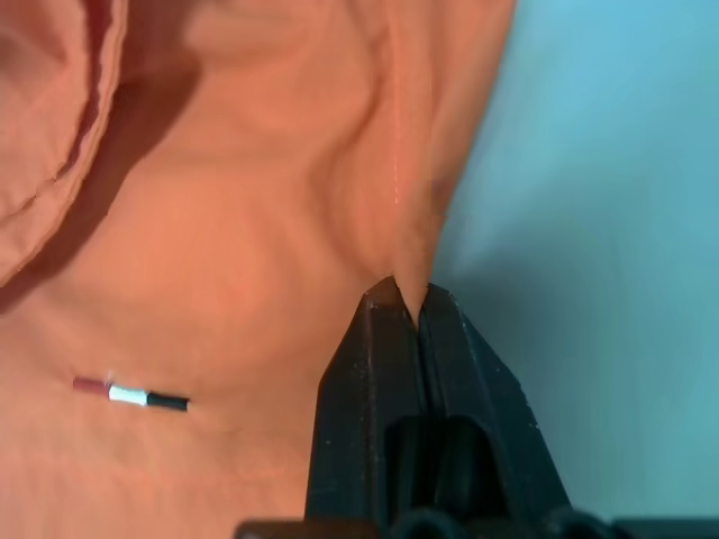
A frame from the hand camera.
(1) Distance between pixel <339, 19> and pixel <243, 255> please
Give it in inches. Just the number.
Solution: 2.3
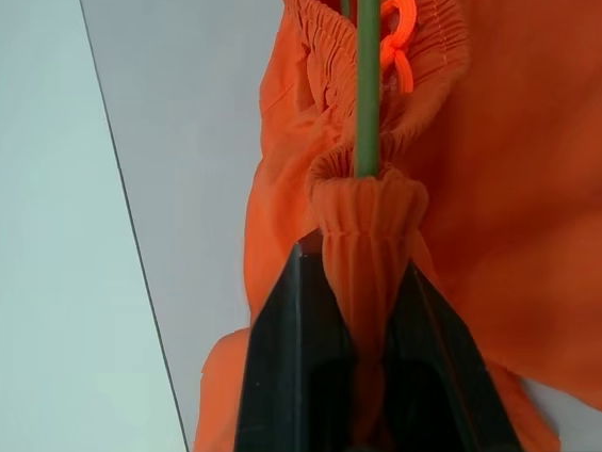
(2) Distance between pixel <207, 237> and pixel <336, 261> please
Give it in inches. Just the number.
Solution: 9.4
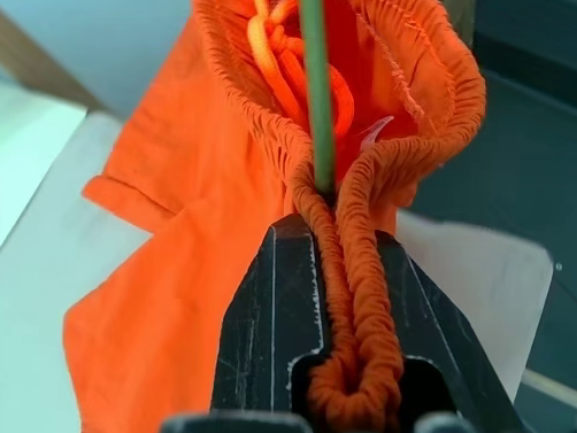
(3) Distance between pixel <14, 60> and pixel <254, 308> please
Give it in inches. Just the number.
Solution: 20.8
